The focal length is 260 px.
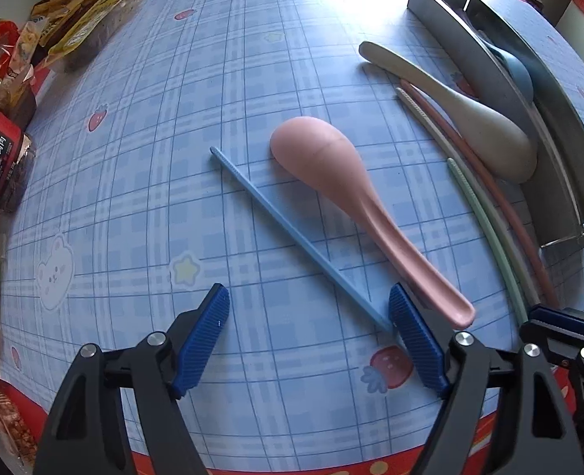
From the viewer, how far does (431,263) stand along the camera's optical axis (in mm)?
121

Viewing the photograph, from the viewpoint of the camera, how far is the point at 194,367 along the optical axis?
74 mm

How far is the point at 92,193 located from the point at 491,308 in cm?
27.4

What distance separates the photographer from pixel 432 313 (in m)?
0.084

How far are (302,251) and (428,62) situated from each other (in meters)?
0.181

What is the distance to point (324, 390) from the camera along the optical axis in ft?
0.367

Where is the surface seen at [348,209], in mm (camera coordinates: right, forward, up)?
(27, 121, 13)

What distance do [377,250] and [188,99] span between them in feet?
0.534

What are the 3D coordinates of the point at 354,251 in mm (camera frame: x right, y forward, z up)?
(31, 126, -7)

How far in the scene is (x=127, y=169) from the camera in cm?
14.9

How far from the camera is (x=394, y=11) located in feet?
0.562

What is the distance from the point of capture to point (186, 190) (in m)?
0.141

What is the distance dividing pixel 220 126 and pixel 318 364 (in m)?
0.148

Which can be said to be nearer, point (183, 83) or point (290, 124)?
point (290, 124)

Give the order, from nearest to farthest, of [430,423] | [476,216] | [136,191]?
1. [430,423]
2. [476,216]
3. [136,191]

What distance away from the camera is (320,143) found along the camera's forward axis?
0.119 m

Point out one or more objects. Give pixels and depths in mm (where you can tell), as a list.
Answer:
- pink spoon (343,187): 119 mm
- red box (3,158)
- blue chopstick (299,236): 123 mm
- tablecloth (162,162): 147 mm

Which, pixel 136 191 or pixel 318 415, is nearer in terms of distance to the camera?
pixel 318 415
